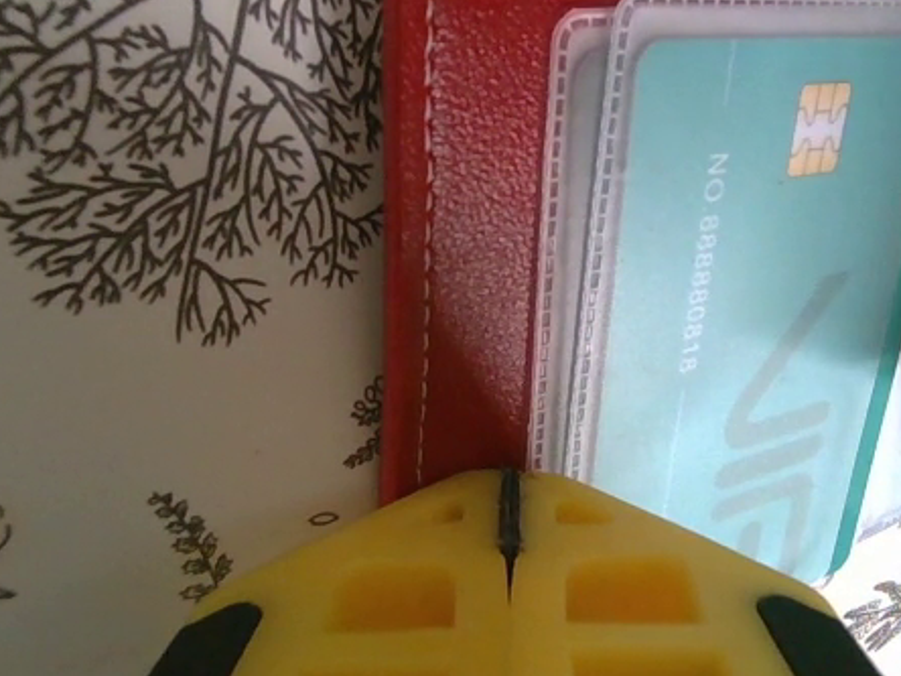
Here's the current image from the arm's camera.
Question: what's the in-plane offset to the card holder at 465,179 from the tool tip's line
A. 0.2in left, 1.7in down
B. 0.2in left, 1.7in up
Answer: B. 0.2in left, 1.7in up

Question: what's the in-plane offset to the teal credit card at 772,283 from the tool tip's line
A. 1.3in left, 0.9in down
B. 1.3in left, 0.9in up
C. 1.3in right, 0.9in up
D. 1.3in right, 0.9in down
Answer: C. 1.3in right, 0.9in up

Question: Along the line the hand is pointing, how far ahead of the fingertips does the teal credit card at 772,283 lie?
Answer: 0.7in

